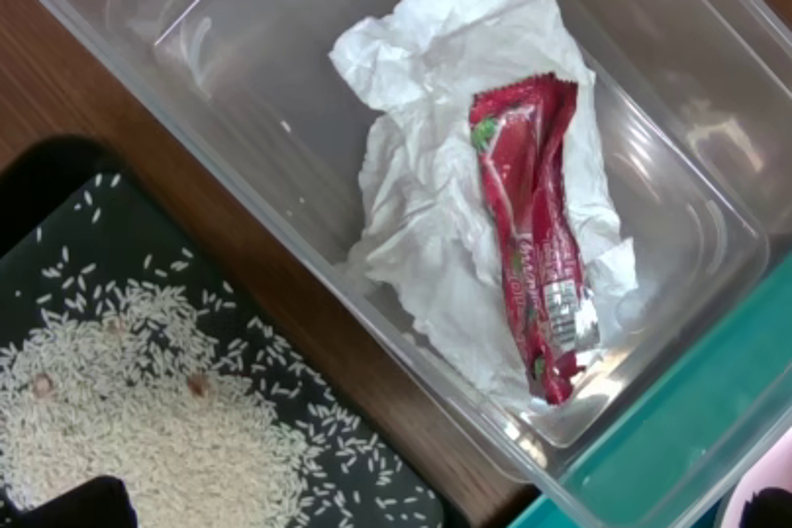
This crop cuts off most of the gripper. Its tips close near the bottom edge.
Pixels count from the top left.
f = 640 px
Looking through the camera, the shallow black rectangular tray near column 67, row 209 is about 304 millimeters away.
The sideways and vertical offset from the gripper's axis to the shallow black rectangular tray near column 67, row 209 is 180 millimeters to the left and 27 millimeters down.
